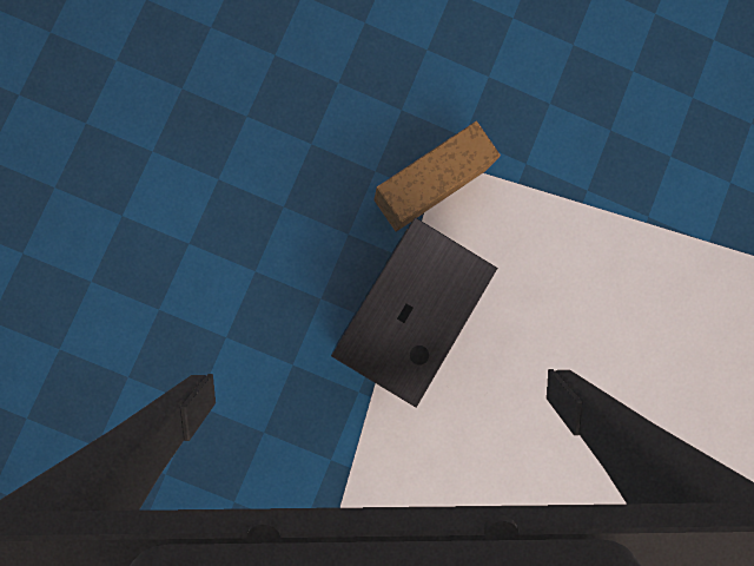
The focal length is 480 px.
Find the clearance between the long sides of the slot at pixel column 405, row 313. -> 4 mm
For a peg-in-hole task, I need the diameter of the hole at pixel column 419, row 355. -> 9 mm
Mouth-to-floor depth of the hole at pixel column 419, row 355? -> 12 mm
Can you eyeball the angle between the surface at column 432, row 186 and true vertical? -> 90 degrees
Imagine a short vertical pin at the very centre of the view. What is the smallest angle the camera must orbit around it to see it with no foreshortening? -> 85 degrees
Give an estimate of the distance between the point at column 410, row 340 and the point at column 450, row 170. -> 107 mm
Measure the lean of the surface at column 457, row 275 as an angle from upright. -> 90 degrees
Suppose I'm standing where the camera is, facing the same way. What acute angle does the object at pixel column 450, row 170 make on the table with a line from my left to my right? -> 35 degrees
